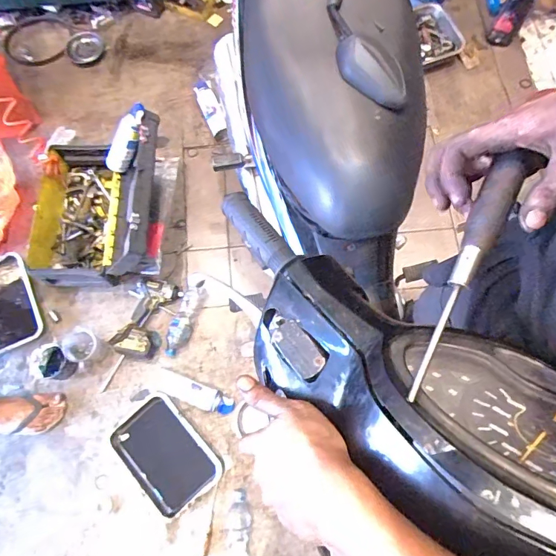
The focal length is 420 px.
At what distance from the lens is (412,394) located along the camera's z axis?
0.29m

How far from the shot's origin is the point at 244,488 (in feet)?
4.08

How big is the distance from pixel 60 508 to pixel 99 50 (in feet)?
6.39

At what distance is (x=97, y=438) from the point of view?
1.29 m

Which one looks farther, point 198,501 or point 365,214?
point 198,501

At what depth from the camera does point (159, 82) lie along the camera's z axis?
1913mm

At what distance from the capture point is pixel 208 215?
5.093ft

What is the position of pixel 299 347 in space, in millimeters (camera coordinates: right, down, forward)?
(18, 57, 350)

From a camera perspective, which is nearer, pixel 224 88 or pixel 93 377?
pixel 224 88

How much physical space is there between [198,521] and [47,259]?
0.98 m

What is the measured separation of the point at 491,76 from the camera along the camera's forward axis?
1.69m

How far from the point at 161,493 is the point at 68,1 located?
2446 mm

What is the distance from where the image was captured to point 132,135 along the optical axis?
4.361ft

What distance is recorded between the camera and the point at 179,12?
6.868 ft

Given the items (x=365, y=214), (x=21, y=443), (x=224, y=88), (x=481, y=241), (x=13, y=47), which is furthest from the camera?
(x=13, y=47)

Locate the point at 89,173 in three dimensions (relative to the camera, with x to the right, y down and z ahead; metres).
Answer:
(-0.736, -0.408, 1.660)

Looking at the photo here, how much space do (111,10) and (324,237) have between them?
2107 mm

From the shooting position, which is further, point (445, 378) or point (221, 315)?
point (221, 315)

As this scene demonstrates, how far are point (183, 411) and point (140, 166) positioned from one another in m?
0.75

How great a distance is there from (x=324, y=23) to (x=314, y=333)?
1.717 ft

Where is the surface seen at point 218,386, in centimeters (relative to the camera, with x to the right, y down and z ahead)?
(-18.6, 34.2, 133.5)

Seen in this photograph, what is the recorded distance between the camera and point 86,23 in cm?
215.4

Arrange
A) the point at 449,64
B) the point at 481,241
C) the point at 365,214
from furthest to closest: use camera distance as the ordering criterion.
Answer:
the point at 449,64
the point at 365,214
the point at 481,241
